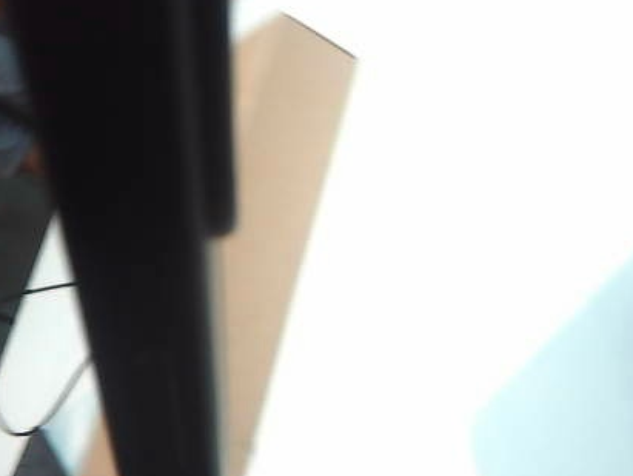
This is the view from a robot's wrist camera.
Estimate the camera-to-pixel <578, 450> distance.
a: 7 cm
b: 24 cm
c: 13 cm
b: 24 cm
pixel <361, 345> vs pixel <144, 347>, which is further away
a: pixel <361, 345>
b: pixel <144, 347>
a: pixel <361, 345>
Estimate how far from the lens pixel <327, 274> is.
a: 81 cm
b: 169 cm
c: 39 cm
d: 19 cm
c: 39 cm
